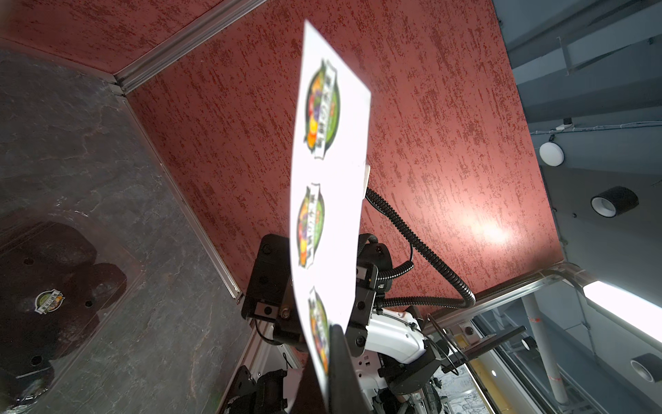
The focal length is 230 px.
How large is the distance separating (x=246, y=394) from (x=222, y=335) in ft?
0.443

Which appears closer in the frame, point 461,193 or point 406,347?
point 406,347

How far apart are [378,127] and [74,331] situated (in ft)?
2.202

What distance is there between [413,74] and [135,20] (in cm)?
65.8

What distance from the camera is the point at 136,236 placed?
1.524ft

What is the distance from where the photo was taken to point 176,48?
605mm

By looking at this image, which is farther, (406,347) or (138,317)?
(138,317)

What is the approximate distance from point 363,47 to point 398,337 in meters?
0.634

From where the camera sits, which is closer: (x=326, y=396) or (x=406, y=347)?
(x=326, y=396)

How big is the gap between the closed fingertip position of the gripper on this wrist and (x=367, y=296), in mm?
105

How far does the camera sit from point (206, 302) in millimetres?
561

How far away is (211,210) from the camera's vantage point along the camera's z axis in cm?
72.3

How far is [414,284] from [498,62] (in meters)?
0.632

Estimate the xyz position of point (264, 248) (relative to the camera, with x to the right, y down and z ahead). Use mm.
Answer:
(-50, 32, 183)

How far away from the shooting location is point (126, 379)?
1.164 feet

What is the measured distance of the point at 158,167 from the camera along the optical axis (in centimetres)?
60.1

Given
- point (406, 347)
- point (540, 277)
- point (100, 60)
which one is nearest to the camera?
point (406, 347)

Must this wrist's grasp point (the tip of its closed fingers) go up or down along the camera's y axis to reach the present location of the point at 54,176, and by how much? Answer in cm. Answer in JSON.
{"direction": "up", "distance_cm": 9.4}

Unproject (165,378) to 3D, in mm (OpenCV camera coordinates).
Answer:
(-286, 285, 407)

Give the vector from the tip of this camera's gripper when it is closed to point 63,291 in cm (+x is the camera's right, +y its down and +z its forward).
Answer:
(-31.2, 4.5, 17.8)

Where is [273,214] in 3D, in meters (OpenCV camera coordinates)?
(-0.171, 0.026, 0.720)

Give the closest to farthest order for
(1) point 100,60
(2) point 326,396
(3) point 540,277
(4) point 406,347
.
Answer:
(2) point 326,396
(4) point 406,347
(1) point 100,60
(3) point 540,277

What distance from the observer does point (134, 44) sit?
557mm

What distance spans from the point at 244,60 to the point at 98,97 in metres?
0.336

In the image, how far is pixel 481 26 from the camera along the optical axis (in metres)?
0.595

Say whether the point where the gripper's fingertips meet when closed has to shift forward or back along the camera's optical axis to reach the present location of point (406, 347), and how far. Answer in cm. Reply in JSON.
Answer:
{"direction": "forward", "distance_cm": 27.0}

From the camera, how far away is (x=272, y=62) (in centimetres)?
62.7
